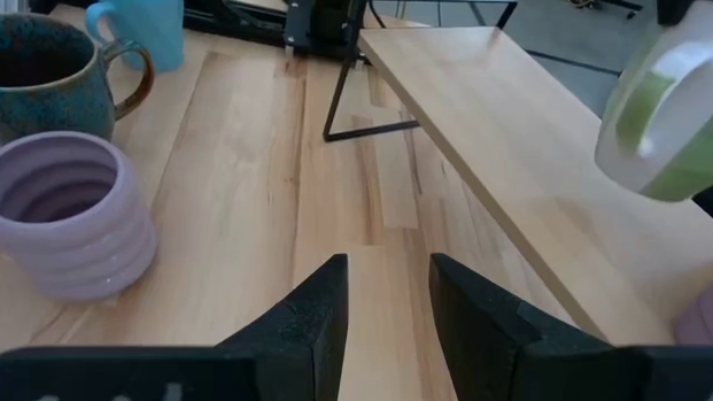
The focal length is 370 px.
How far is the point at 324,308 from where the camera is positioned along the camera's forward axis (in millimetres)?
70

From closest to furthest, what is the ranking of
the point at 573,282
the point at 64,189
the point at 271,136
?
the point at 573,282 < the point at 64,189 < the point at 271,136

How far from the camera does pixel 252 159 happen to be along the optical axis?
0.42 m

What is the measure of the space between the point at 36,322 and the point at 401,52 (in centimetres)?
36.9

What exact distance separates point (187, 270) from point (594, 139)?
38.7 centimetres

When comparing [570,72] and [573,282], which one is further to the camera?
[570,72]

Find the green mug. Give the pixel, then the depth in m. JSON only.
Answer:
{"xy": [666, 115], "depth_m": 0.203}

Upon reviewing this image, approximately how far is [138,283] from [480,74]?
0.36 m

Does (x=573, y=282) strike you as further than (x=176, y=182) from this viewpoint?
No

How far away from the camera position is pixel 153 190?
36.2 cm

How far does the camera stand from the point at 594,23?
3454mm

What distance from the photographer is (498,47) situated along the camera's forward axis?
410 millimetres

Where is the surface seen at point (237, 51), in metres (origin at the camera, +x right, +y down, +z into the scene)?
(-0.172, -0.215, 0.536)

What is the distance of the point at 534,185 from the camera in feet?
0.92

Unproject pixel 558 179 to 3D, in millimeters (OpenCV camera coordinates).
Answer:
(160, -16, 293)

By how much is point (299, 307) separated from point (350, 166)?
0.38 meters

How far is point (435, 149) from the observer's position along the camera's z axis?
20.02 inches

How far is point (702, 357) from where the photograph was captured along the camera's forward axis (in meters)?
0.03
